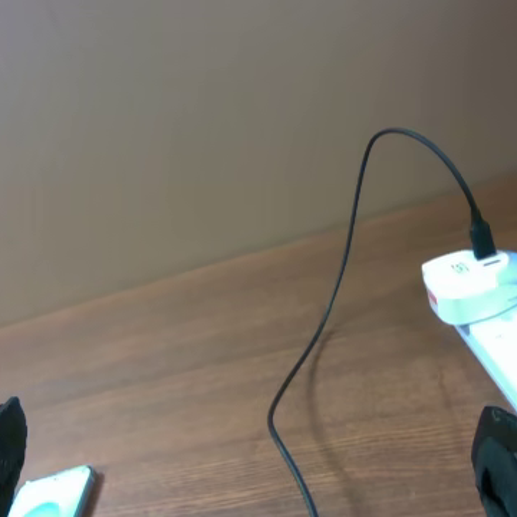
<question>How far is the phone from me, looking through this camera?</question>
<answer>About 35.3 centimetres</answer>
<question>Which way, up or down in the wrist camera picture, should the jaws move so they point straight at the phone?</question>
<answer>Down</answer>
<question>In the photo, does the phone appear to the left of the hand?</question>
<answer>Yep</answer>
